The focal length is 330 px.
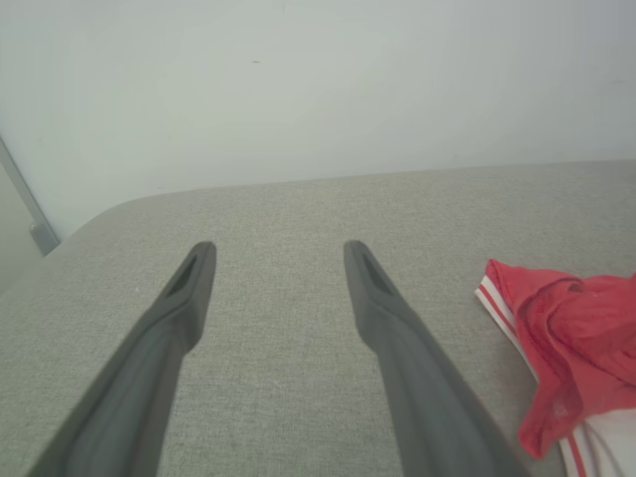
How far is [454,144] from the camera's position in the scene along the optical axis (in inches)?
26.05

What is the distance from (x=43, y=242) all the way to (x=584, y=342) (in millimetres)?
1069

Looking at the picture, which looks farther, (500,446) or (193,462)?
(193,462)

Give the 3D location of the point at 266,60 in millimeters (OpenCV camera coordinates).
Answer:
(-94, -331, 579)

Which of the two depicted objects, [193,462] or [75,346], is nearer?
[193,462]

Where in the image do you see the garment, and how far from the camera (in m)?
(611,331), 0.182 m

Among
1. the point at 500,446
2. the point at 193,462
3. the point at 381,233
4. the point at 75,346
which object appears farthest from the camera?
the point at 381,233

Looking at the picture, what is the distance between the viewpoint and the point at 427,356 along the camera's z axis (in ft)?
0.224

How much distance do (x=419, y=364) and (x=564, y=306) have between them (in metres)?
0.177

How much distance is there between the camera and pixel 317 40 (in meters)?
0.560

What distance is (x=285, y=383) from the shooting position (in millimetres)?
217

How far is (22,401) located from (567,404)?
34.9cm

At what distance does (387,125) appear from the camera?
0.642 metres

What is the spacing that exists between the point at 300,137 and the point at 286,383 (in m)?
0.537

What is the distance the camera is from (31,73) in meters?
0.591

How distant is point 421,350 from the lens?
0.229 feet

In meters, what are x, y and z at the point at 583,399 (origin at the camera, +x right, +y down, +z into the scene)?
(0.129, 0.078, 0.161)

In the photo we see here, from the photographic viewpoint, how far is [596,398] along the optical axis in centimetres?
16.9
